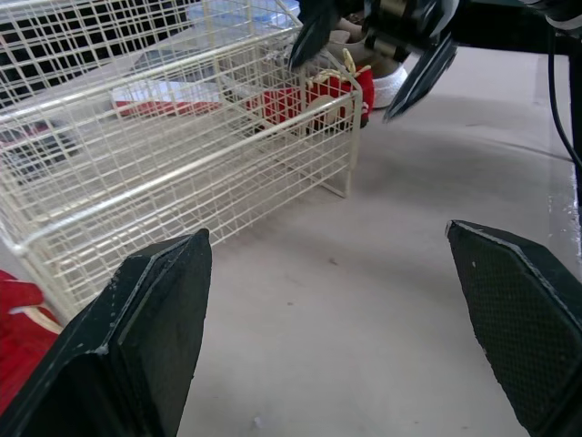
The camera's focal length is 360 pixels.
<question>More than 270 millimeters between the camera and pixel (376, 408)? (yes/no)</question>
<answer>no</answer>
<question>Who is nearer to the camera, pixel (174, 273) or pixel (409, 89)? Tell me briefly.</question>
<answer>Pixel (174, 273).</answer>
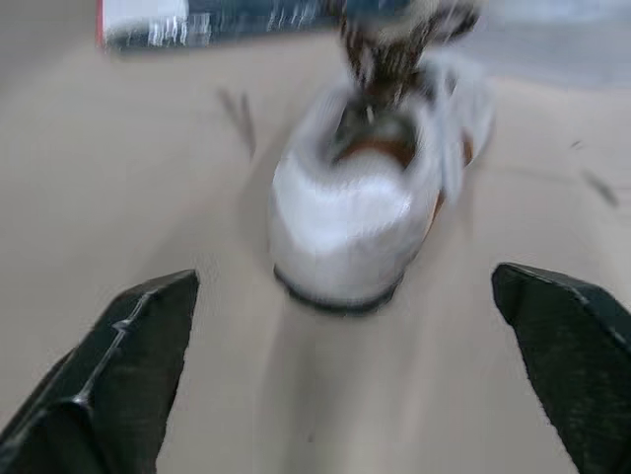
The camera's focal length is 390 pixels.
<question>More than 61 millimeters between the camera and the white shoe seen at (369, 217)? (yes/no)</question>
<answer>yes</answer>
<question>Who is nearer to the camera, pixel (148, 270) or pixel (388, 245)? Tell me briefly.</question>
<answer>Pixel (388, 245).</answer>
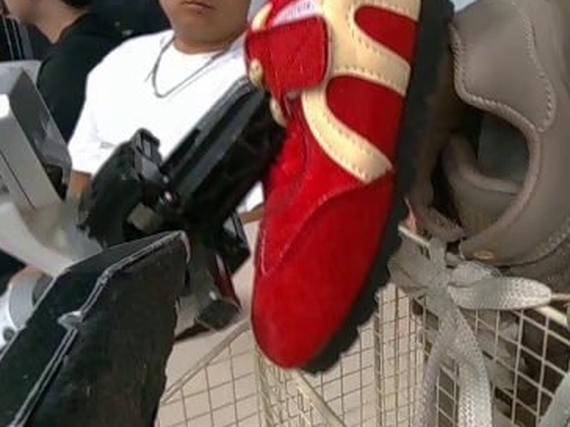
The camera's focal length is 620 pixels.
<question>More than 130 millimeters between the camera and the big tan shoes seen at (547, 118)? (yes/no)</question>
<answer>yes</answer>
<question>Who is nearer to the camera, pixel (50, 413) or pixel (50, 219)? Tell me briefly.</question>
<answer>Pixel (50, 413).</answer>
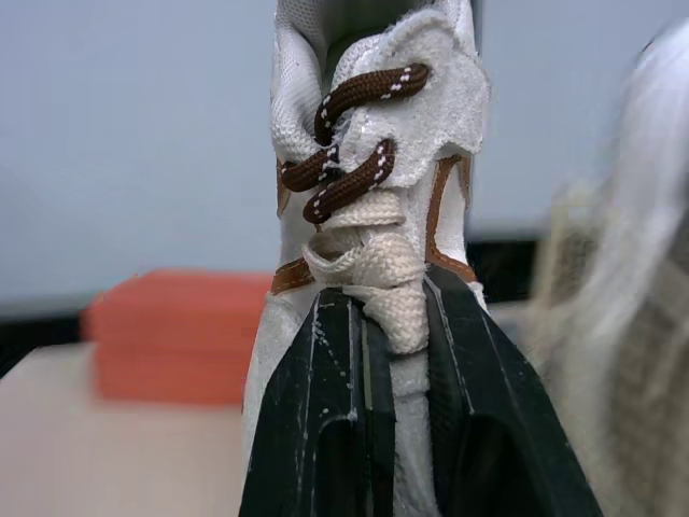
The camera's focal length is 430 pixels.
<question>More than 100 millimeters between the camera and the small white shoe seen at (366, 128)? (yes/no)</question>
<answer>no</answer>
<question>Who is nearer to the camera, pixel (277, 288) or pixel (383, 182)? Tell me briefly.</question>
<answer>Pixel (383, 182).</answer>
